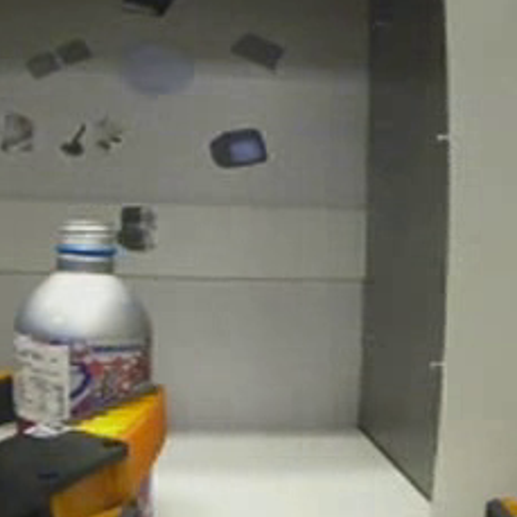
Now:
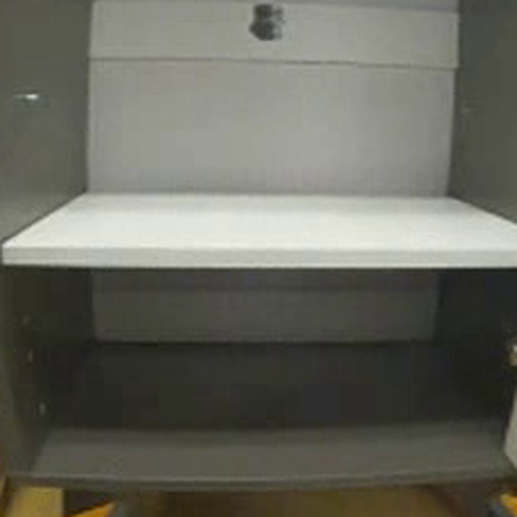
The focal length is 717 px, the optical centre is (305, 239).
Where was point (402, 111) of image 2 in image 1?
[298, 335]
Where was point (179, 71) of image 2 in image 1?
[37, 287]
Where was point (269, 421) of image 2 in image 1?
out of view
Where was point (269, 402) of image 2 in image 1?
out of view
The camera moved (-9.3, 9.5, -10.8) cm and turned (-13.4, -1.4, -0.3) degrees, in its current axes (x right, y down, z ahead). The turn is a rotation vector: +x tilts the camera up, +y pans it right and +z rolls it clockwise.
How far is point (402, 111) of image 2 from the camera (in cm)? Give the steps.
Same point in image 1: (298, 335)
Lens distortion: too large to triangulate
Estimated depth: about 74.7 cm
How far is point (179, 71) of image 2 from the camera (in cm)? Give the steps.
Same point in image 1: (37, 287)
Lens distortion: too large to triangulate
Estimated depth: about 70.7 cm
